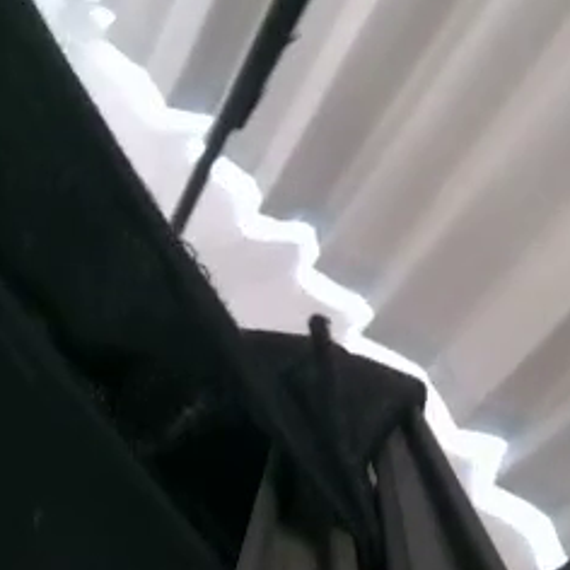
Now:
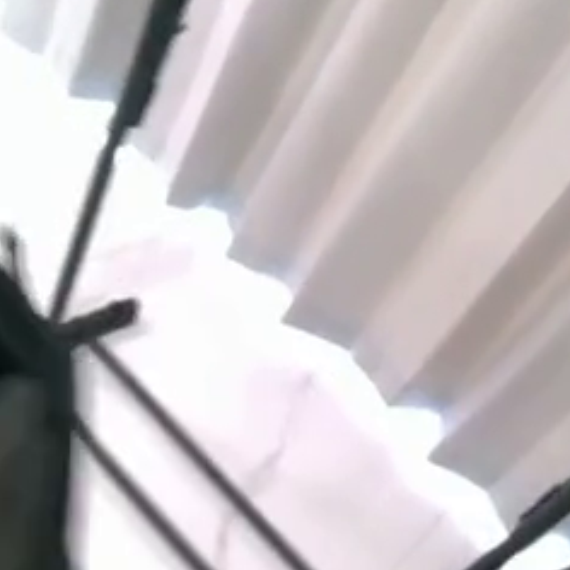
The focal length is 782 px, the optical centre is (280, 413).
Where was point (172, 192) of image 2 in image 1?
[266, 202]
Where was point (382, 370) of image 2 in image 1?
[456, 391]
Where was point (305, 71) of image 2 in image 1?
[406, 91]
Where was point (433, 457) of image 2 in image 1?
[501, 481]
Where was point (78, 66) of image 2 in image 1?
[179, 79]
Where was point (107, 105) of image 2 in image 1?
[204, 117]
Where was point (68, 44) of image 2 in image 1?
[172, 57]
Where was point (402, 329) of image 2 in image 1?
[480, 352]
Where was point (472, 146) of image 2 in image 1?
[568, 173]
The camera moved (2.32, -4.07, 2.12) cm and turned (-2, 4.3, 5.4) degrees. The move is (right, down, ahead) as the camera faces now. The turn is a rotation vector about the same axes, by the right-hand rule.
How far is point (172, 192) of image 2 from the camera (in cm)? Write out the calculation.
Match in image 1: (266, 202)
Lens distortion: small
With the camera's turn undone = (266, 202) rotated by (2, -4.3, -5.4) degrees = (185, 176)
Disparity in y = 176 - 192 = -16 px
Pixels from centre = 176 - 413 = -237 px
Depth = (focal length * move down - pixels from centre * move ahead) / disparity = (782 * (-4.07) - (-237) * 2.12) / (-16) = (-3182.74 - (-502.44)) / (-16) = -2680.3 / (-16) = 167.5 cm
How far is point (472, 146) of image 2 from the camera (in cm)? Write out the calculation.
Match in image 1: (568, 173)
Lens distortion: small
With the camera's turn undone = (568, 173) rotated by (2, -4.3, -5.4) degrees = (481, 126)
Disparity in y = 126 - 146 = -20 px
Pixels from centre = 126 - 413 = -287 px
Depth = (focal length * move down - pixels from centre * move ahead) / disparity = (782 * (-4.07) - (-287) * 2.12) / (-20) = (-3182.74 - (-608.44)) / (-20) = -2574.3 / (-20) = 128.7 cm
